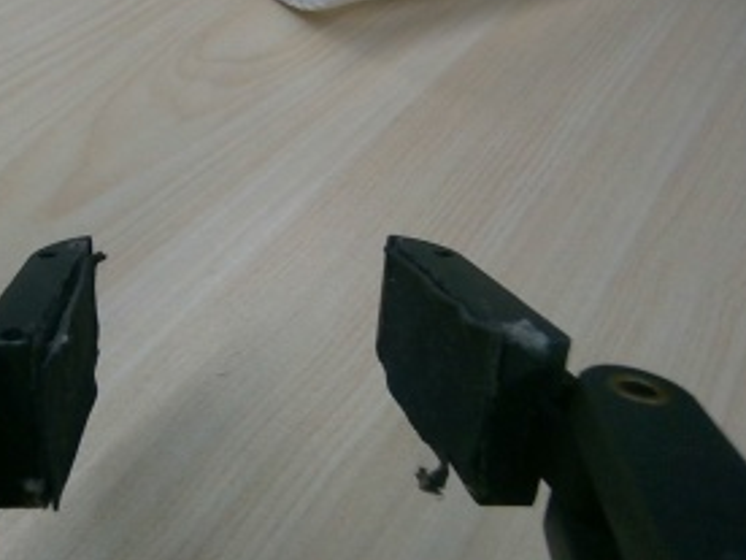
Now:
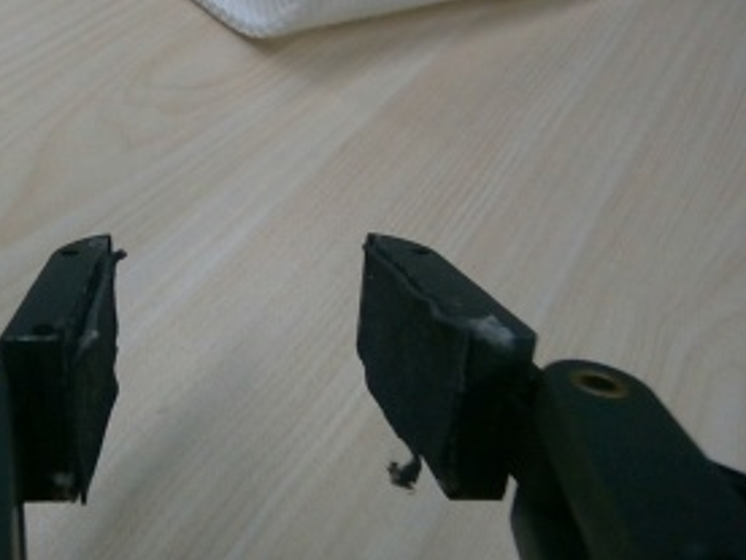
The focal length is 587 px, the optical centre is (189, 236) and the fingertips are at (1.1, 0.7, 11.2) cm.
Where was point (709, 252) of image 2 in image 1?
out of view
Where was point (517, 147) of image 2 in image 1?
[575, 120]
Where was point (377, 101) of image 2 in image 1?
[430, 73]
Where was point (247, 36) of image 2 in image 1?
[297, 9]
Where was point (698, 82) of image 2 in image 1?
out of view
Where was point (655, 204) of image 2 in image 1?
[721, 178]
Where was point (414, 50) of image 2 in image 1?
[469, 20]
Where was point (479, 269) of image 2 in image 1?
[536, 243]
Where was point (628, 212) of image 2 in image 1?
[692, 186]
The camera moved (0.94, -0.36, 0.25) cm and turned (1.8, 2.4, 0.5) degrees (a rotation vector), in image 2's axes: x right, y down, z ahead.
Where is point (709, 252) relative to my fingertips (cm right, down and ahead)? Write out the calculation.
In image 1: out of view, so can't triangulate
Depth: about 18.4 cm
Right of the camera: about 16.5 cm
Down from the camera: about 0.5 cm
From the fingertips = (right, down, depth) - fingertips = (16.5, 0.5, 18.4) - (1.1, 0.7, 11.2) = (15.4, -0.2, 7.2) cm
Is that point where the fingertips would close? no
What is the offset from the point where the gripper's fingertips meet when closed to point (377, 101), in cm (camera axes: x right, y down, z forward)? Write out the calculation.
In image 1: (430, 73)
Lens distortion: small
Without the rotation = (430, 73) rotated by (-1.8, -2.4, -0.5) degrees = (399, 93)
Shift in x = 399 - 377 = 22 px
Pixels from centre = 399 - 189 = 210 px
Depth = (focal length * move right - pixels from centre * move ahead) / shift = (587 * 0.94 - 210 * 0.25) / 22 = (551.78 - 52.5) / 22 = 499.28 / 22 = 22.7 cm
Right of the camera = (x - centre x) * depth / focal length = (377 - 189) * 22.7 / 587 = 7.3 cm
Down from the camera = (y - centre y) * depth / focal length = (101 - 236) * 22.7 / 587 = -5.2 cm
From the fingertips = (right, down, depth) - fingertips = (7.3, -5.2, 22.7) - (1.1, 0.7, 11.2) = (6.2, -5.9, 11.5) cm
Is that point where the fingertips would close? no
